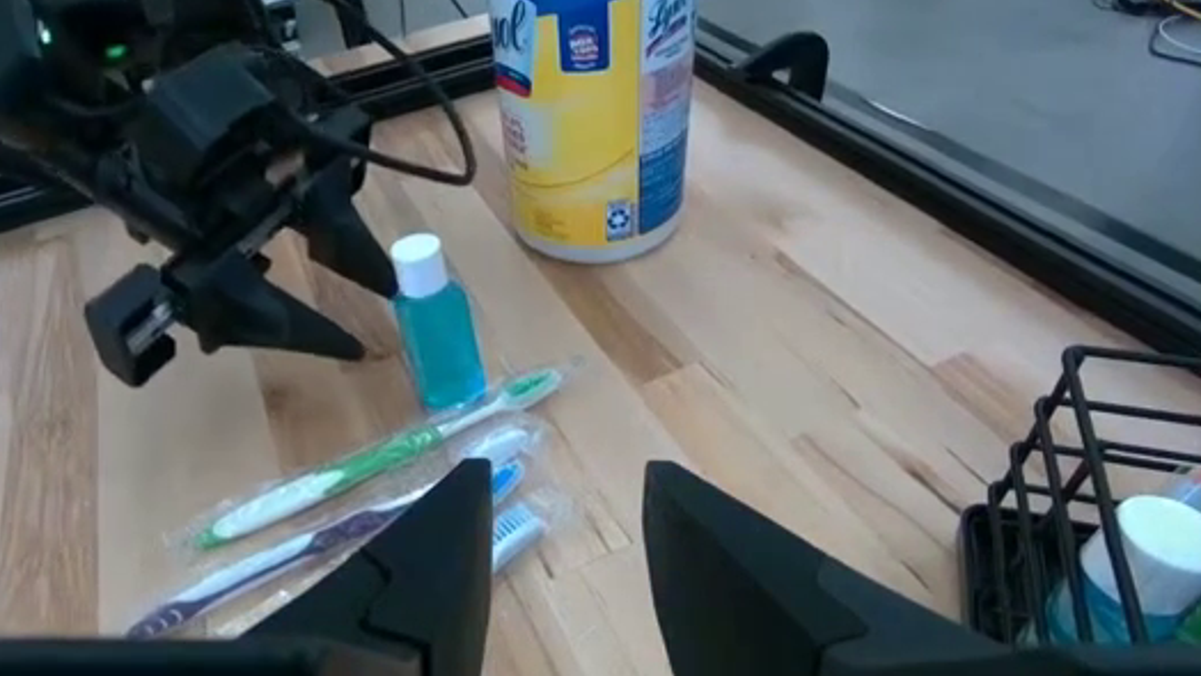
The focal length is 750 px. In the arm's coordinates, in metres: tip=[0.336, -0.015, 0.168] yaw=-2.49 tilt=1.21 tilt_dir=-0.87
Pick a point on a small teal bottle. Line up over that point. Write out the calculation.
Small teal bottle: at (434, 310)
Going straight down, the gripper lands: below the picture
Offset right in the picture ≈ -0.055 m
Offset up in the picture ≈ 0.198 m
Picture right, in the arm's axes = (cos(yaw), sin(yaw)) = (cos(-2.49), sin(-2.49)) = (-0.795, -0.606)
Picture up, in the arm's axes = (-sin(yaw), cos(yaw)) = (0.606, -0.795)
Move = offset right · picture right + offset up · picture up = -0.055 · (-0.795, -0.606) + 0.198 · (0.606, -0.795) = (0.164, -0.124) m
Goal = tip + move = (0.336, -0.015) + (0.164, -0.124) = (0.500, -0.139) m
Length of the move = √(0.164² + (-0.124)²) = 0.206 m
Lined up to begin with (within 0.02 m)? 0.206 ≥ 0.02, so no
